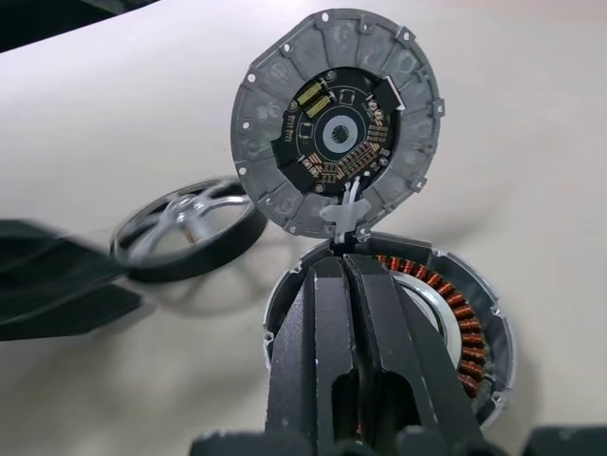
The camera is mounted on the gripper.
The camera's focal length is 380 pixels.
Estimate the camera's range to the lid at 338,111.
15.5cm or so.
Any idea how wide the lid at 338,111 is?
It's about 9.2cm across.
